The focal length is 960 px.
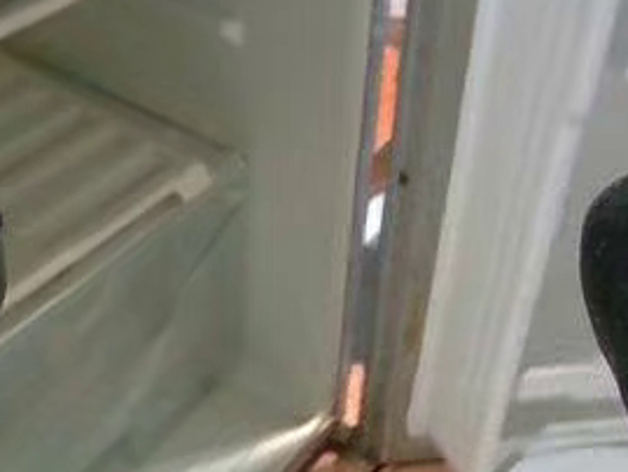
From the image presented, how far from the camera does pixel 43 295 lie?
540mm

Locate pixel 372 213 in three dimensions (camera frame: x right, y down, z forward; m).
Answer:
(0.038, -0.015, 0.639)

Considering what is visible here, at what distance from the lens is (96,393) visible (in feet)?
2.094

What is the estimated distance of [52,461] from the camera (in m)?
0.627

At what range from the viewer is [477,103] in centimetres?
54.6

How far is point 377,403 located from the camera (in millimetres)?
756

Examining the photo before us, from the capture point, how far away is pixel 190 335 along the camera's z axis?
72.1cm

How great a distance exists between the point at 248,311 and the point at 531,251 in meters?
0.291

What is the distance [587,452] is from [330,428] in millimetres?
202

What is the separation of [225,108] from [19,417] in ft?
0.804

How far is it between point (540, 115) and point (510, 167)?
4.6 centimetres

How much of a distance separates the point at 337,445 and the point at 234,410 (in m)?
0.099

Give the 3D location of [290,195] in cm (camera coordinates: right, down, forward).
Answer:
(-1.7, -2.9, 66.4)

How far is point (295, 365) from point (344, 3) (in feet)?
1.081

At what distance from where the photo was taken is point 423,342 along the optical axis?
2.268 ft

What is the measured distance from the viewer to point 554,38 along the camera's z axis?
0.465m

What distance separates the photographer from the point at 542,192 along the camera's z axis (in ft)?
1.678

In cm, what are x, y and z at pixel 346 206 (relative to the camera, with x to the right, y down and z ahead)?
(2.1, -2.0, 64.0)
